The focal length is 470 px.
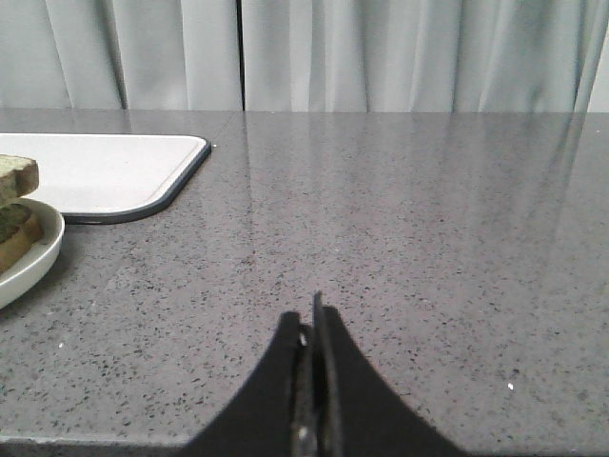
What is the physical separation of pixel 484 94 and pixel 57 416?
71.7cm

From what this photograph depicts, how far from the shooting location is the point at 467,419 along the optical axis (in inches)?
8.05

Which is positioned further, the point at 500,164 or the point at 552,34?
the point at 552,34

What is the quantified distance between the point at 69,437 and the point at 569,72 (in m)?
0.799

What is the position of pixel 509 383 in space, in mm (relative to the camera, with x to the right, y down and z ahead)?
(98, 78, 224)

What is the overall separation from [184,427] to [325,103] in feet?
2.058

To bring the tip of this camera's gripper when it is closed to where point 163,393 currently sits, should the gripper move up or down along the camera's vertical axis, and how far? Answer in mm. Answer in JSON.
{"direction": "down", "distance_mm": 49}

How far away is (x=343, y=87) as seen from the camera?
2.406ft

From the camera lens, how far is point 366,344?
9.75 inches

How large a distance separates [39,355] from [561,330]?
276 mm

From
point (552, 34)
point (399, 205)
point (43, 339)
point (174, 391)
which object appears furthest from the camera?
point (552, 34)

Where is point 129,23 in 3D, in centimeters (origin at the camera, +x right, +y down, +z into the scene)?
(-25.8, -29.2, 71.0)

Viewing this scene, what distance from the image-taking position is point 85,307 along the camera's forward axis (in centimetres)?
27.8

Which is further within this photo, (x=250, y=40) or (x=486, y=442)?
(x=250, y=40)

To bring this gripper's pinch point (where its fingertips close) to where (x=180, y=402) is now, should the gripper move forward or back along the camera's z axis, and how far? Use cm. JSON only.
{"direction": "forward", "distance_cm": 9.6}

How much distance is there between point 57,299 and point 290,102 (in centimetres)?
54.9

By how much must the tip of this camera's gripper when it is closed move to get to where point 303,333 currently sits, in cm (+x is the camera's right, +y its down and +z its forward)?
(-0.3, -0.7, -1.7)

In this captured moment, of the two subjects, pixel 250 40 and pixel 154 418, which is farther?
pixel 250 40

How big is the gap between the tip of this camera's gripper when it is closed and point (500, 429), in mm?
130

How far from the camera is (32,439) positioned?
19.5 cm

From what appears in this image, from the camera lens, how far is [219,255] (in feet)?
1.094

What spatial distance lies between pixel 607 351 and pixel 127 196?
1.198ft

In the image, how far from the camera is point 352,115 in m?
0.736

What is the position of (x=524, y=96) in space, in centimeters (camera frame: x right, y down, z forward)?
(35.2, -19.1, 74.5)

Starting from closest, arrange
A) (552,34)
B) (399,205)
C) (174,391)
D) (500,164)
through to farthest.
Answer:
1. (174,391)
2. (399,205)
3. (500,164)
4. (552,34)

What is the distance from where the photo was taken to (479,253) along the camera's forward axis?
337mm

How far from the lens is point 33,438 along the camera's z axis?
0.195 meters
